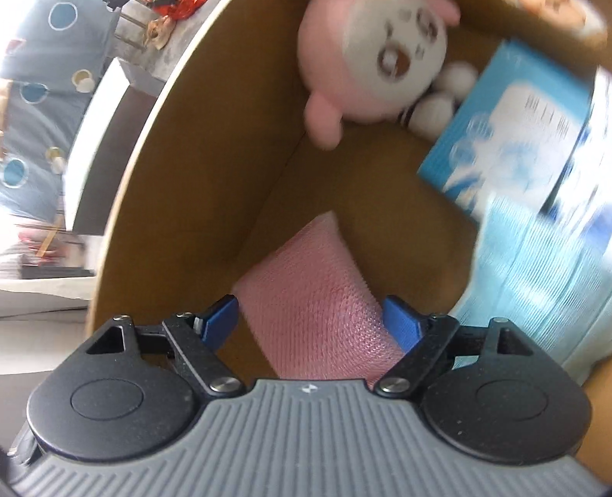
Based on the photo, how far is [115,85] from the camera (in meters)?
0.669

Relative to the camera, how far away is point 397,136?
0.586 ft

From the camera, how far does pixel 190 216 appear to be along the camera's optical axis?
0.185 meters

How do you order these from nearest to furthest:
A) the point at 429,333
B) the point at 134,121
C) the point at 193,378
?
the point at 193,378
the point at 429,333
the point at 134,121

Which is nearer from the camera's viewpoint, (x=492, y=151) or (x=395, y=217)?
(x=492, y=151)

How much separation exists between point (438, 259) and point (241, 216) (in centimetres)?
14.6

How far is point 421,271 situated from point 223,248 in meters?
0.148

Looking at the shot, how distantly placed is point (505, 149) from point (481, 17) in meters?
0.116

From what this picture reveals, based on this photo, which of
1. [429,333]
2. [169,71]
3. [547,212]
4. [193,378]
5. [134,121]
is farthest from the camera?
[169,71]

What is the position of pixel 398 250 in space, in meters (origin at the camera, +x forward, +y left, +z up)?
(0.180, -0.060, -0.002)

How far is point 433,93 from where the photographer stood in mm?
156

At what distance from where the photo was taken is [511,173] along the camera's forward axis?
0.127m

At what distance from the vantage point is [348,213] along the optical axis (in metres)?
0.196

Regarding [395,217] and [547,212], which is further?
[395,217]

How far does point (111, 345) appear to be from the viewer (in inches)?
2.97

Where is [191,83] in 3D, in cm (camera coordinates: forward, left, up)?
(13.5, 6.6, 9.3)

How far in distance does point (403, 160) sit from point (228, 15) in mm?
145

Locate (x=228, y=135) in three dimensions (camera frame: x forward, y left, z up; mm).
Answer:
(173, 51, 73)

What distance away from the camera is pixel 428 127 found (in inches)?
6.26

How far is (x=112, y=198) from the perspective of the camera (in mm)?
822

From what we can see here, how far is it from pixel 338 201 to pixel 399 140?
0.060 m

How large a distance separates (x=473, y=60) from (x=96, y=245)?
6.883ft

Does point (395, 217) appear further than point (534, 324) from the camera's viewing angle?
Yes
